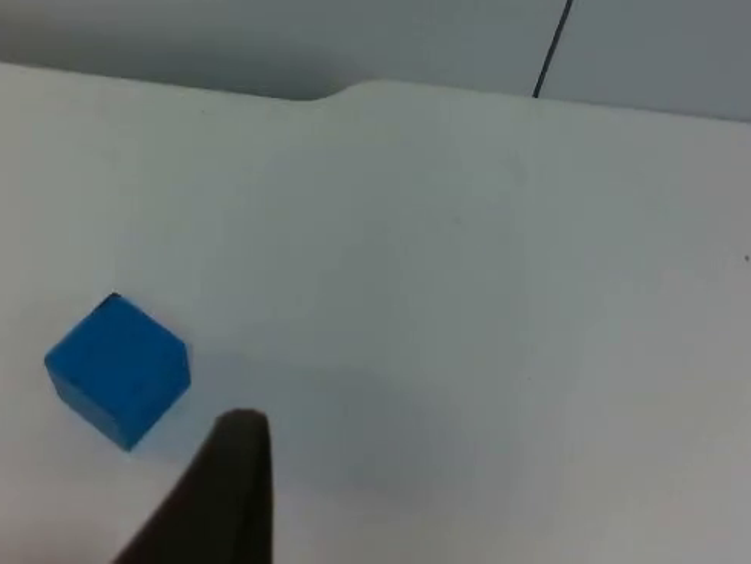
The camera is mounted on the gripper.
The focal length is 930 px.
Exceeds 1 inch in width: the blue block? Yes or no? -> yes
How far off is the blue block from whoever took this picture (inches)? -> ~18.1 inches
